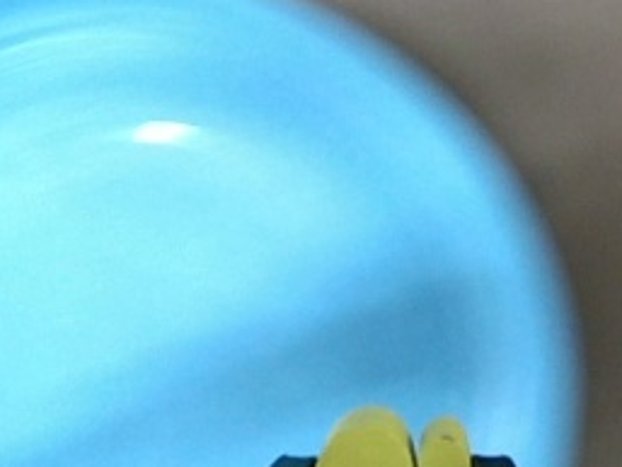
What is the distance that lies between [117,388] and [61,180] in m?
0.053

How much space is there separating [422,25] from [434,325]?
0.070 metres

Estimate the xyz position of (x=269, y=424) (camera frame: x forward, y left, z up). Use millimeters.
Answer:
(240, 9, -47)

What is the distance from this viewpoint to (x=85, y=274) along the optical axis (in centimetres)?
23.6

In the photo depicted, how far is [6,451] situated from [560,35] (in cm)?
17.0

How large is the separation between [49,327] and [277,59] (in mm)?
90

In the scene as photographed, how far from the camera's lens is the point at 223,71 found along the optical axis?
0.687 feet

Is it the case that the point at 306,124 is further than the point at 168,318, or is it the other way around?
the point at 168,318

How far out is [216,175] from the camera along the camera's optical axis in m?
0.223

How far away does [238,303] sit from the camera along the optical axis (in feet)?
0.762

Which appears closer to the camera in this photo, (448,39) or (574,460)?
(448,39)

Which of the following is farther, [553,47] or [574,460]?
[574,460]

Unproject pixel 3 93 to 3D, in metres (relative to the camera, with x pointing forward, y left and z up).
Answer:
(0.221, 0.068, 0.032)

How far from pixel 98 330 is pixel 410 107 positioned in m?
0.098

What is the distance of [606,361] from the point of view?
0.749ft

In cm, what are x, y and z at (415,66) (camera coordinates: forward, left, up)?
(21.3, -2.4, 3.9)

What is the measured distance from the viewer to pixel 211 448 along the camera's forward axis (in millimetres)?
244

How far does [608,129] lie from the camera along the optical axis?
211 mm

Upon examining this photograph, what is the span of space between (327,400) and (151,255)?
5.5 centimetres

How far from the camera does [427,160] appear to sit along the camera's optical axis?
201 mm

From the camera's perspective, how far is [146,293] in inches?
9.25
